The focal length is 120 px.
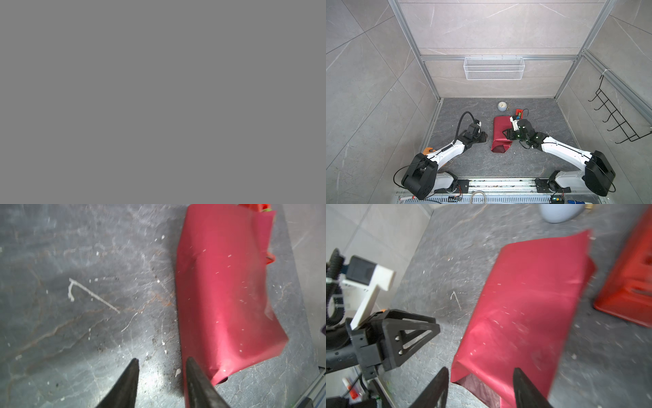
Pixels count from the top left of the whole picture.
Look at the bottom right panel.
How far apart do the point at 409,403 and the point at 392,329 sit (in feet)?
0.859

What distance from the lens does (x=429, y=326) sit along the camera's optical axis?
0.191 metres

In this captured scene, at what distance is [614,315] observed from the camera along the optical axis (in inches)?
6.99

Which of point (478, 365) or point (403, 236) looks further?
point (403, 236)

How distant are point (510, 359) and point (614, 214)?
0.306m

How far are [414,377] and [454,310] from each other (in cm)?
21.0

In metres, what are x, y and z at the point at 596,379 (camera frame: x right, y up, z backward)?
(0.150, -0.096, -0.173)

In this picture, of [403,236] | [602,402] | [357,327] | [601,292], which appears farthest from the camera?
[403,236]

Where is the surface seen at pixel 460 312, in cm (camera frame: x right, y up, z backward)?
(-7.7, -1.7, -30.8)

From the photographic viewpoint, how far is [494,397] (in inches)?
8.51

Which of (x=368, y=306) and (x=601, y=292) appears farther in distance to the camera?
(x=601, y=292)

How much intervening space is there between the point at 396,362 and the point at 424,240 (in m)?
0.536

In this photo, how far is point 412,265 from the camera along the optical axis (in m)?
0.503

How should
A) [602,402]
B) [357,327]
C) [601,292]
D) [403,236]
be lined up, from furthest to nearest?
[403,236] → [601,292] → [602,402] → [357,327]

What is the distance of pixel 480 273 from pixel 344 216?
21.57 inches

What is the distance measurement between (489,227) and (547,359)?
0.364 m

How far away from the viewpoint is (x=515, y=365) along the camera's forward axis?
142 mm

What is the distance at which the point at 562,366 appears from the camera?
19.1 cm

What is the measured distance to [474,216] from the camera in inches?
15.99

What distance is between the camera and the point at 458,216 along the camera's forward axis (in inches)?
17.85

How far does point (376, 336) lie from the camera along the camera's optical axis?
150 mm

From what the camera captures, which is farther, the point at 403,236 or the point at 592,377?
the point at 403,236

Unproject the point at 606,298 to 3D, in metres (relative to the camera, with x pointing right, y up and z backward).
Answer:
(0.157, 0.009, -0.167)
